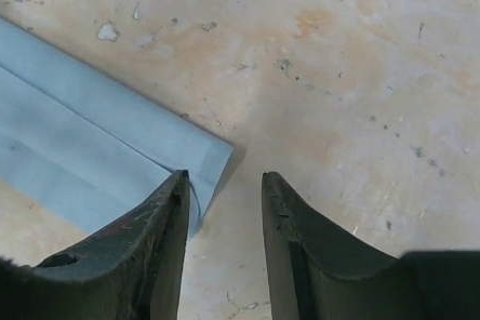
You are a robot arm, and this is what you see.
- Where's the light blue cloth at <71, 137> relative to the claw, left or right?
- Left.
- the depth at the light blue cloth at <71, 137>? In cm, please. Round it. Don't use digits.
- Eighteen centimetres.
